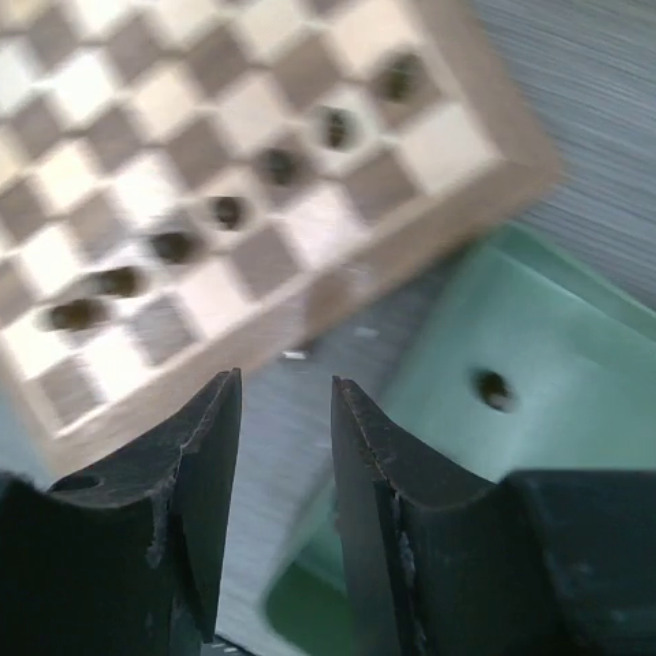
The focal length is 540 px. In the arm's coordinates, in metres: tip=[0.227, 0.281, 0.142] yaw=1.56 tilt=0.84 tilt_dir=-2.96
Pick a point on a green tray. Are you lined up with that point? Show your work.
Green tray: pixel (539, 365)
Spot straight below the gripper: (337, 350)
Gap right in the picture ≈ 0.097 m
Gap up in the picture ≈ -0.005 m
Picture right, in the arm's axes = (cos(yaw), sin(yaw)) = (cos(1.56), sin(1.56)) = (0.011, 1.000)
Picture up, in the arm's axes = (-sin(yaw), cos(yaw)) = (-1.000, 0.011)
Move = gap right · picture right + gap up · picture up = 0.097 · (0.011, 1.000) + (-0.005) · (-1.000, 0.011) = (0.006, 0.097) m
New position = tip + move = (0.227, 0.281) + (0.006, 0.097) = (0.233, 0.378) m
Length of the move = √(0.006² + 0.097²) = 0.097 m
Lined up (within 0.02 m)? 0.097 ≥ 0.02, so no
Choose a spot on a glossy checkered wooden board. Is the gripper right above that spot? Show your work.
Glossy checkered wooden board: pixel (89, 133)
Spot straight below the gripper: (337, 350)
Gap right in the picture ≈ -0.116 m
Gap up in the picture ≈ 0.104 m
Picture right, in the arm's axes = (cos(yaw), sin(yaw)) = (cos(1.56), sin(1.56)) = (0.011, 1.000)
Picture up, in the arm's axes = (-sin(yaw), cos(yaw)) = (-1.000, 0.011)
Move = gap right · picture right + gap up · picture up = -0.116 · (0.011, 1.000) + 0.104 · (-1.000, 0.011) = (-0.105, -0.115) m
New position = tip + move = (0.227, 0.281) + (-0.105, -0.115) = (0.122, 0.166) m
Length of the move = √((-0.105)² + (-0.115)²) = 0.156 m
Lined up (within 0.02 m)? 0.156 ≥ 0.02, so no
